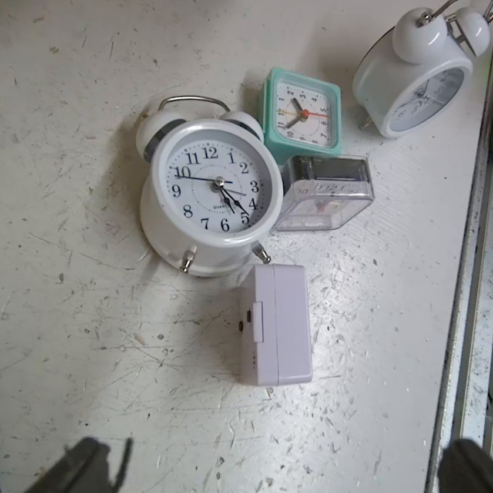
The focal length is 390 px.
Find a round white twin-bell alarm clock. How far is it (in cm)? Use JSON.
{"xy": [211, 203], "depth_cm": 23.5}
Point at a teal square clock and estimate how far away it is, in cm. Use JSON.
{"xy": [301, 106], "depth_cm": 29.9}
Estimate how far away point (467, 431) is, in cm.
29.1
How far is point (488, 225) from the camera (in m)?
0.365
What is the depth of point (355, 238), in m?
0.311
